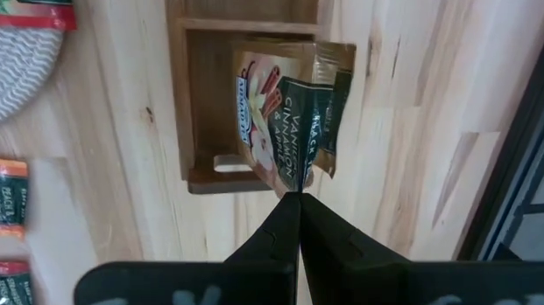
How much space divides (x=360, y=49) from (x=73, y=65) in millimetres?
185

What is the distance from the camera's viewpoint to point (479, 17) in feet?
0.675

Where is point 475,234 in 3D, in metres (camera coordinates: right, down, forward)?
(0.215, 0.087, 0.300)

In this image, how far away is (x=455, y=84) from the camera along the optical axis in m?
0.225

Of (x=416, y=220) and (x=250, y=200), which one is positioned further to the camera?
(x=416, y=220)

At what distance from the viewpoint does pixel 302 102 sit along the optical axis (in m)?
0.097

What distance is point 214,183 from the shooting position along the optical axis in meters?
0.149

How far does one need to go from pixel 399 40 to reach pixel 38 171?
0.266 meters

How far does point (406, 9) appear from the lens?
0.635 ft

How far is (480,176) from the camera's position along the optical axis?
0.895 ft

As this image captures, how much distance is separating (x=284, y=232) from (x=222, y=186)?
0.083 meters

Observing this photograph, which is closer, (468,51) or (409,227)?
(468,51)

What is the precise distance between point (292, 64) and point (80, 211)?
199 millimetres

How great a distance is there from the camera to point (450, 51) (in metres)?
0.213

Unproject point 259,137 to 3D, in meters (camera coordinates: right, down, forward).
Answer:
(-0.006, -0.007, 0.132)

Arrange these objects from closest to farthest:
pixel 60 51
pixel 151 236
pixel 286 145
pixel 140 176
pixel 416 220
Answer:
pixel 286 145
pixel 60 51
pixel 140 176
pixel 151 236
pixel 416 220

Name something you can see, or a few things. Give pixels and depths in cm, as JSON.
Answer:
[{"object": "pale flat tea sachet", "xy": [286, 117], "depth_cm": 10.8}]

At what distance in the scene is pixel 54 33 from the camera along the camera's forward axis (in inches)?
5.99
